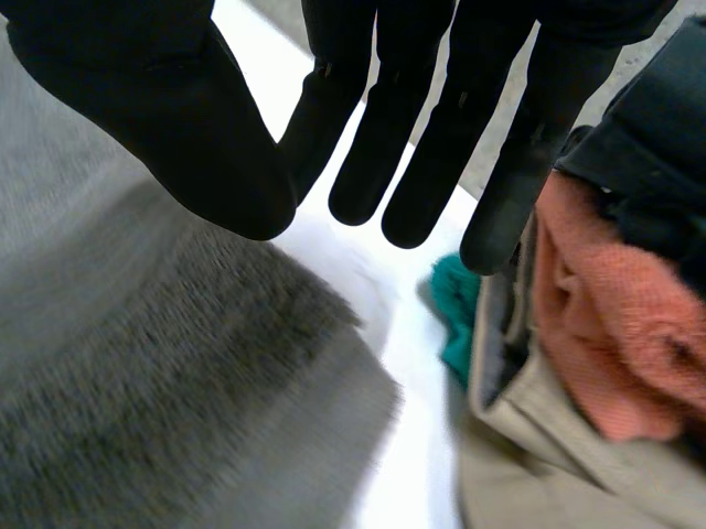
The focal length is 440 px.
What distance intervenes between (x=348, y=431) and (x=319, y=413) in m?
0.016

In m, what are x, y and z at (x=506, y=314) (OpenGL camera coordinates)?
(0.089, -0.030, -0.244)

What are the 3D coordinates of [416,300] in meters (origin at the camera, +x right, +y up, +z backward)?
(0.043, -0.025, -0.276)

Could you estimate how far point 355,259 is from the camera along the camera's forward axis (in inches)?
10.39

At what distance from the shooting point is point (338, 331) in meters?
0.218

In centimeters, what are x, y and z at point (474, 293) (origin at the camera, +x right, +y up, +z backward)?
(7.5, -2.0, -25.8)

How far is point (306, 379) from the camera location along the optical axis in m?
0.190

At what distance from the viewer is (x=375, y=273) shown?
0.875 ft

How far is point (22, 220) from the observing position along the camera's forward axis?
15.8 centimetres

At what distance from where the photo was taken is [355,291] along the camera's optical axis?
0.247 meters

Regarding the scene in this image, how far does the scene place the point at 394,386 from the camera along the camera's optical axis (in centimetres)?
22.1

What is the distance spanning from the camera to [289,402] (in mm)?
178

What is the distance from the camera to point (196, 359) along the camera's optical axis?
0.543 feet
